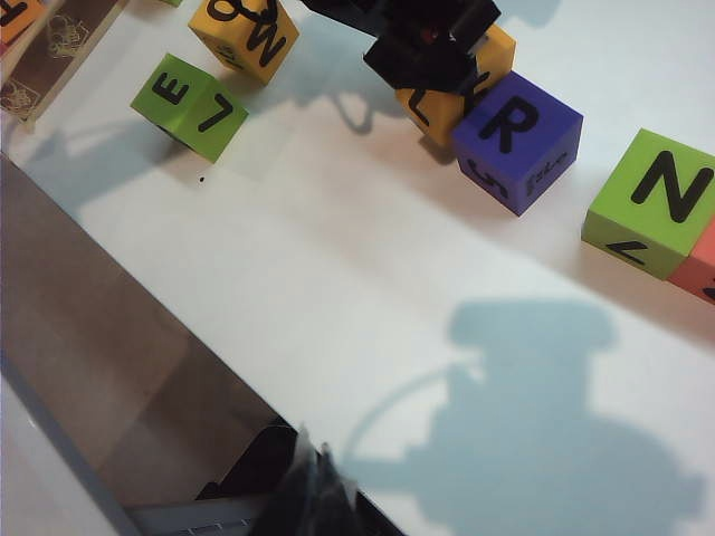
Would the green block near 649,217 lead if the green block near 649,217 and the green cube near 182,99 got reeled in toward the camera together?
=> Yes.
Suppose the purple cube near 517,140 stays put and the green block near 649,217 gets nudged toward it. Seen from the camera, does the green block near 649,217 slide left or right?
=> Left.
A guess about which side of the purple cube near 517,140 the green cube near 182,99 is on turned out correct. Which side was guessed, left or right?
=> Left.
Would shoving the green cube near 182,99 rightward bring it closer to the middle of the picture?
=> Yes.
